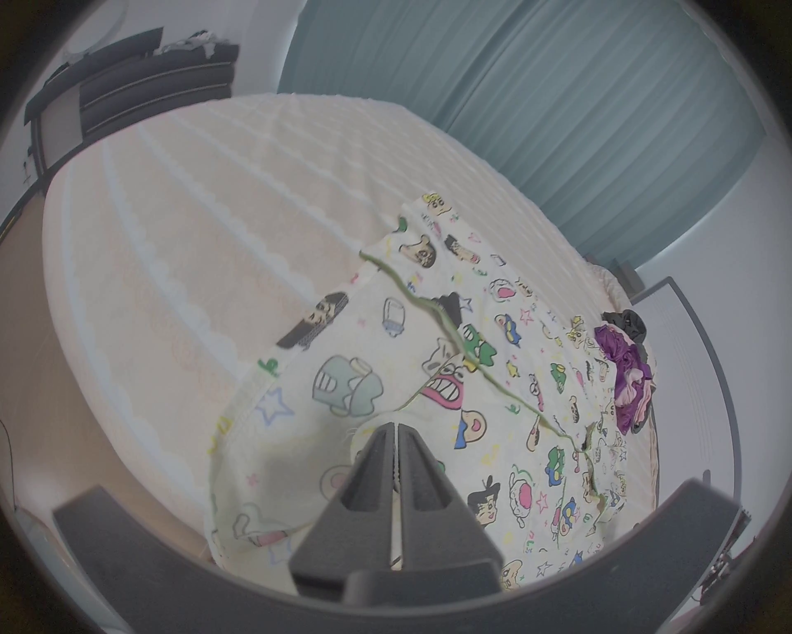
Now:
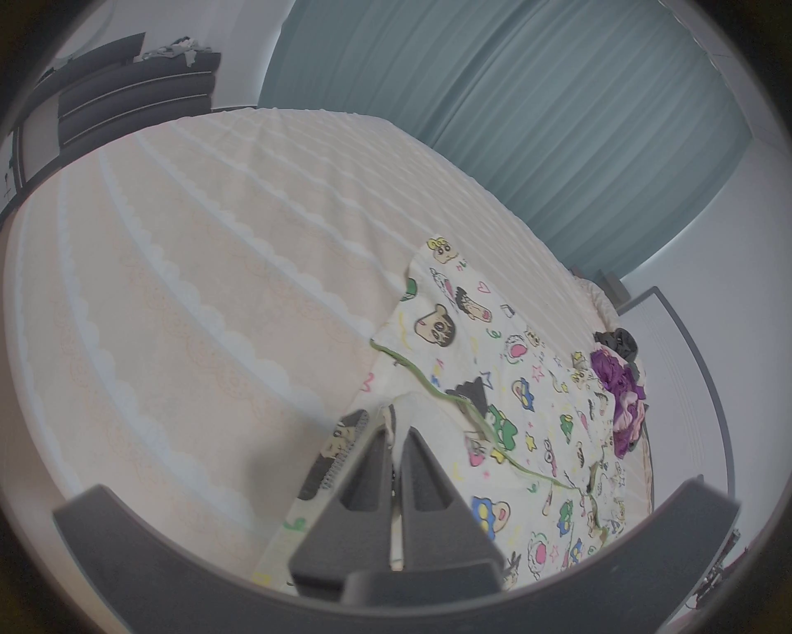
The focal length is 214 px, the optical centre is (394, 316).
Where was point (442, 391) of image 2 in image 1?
[417, 297]
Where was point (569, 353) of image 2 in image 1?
[568, 318]
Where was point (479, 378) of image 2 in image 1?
[455, 294]
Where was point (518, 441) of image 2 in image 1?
[497, 362]
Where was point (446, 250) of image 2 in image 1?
[439, 204]
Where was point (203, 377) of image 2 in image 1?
[226, 258]
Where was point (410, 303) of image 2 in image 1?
[399, 234]
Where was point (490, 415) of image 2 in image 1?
[467, 331]
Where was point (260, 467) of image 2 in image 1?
[254, 320]
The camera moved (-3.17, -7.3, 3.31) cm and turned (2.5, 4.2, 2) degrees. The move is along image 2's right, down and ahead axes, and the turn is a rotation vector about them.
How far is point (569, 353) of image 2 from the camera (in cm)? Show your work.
Same point in image 1: (568, 318)
Lens distortion: too large to triangulate
Estimated depth ≈ 39.4 cm
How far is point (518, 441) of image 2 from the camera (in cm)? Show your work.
Same point in image 1: (497, 362)
Lens distortion: too large to triangulate
Estimated depth ≈ 17.9 cm
